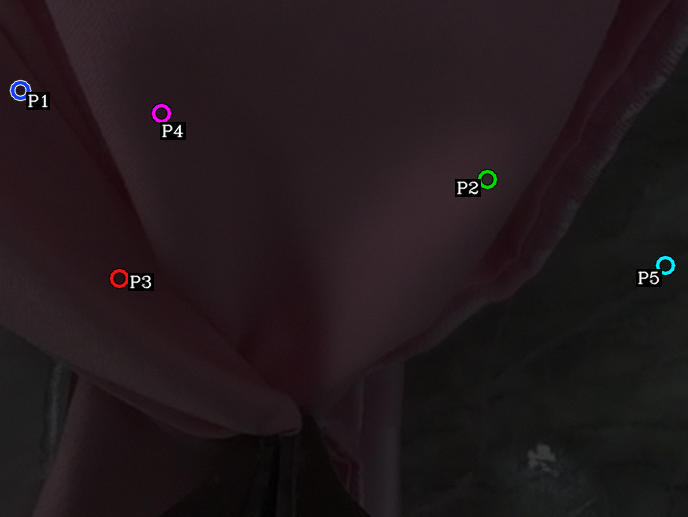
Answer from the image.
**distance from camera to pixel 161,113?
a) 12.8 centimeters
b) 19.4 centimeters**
a) 12.8 centimeters

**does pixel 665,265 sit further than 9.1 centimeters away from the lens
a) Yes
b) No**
a) Yes

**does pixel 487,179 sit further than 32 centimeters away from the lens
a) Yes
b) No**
b) No

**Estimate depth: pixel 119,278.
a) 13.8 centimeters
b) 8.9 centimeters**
a) 13.8 centimeters

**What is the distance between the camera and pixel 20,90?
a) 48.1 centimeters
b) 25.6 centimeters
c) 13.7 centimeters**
c) 13.7 centimeters

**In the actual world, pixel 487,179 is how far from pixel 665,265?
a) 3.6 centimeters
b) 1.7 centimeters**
a) 3.6 centimeters

